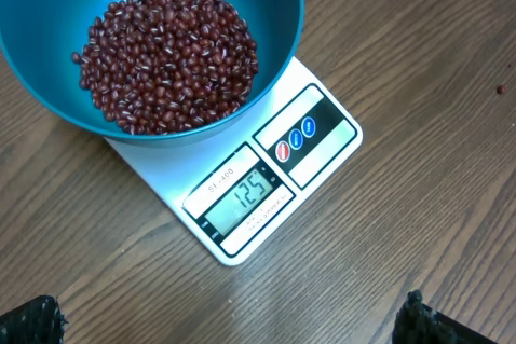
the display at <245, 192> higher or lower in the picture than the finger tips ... higher
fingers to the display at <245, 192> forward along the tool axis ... 16.3 cm
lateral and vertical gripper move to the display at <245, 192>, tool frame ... 0.9 cm to the right, 4.2 cm down
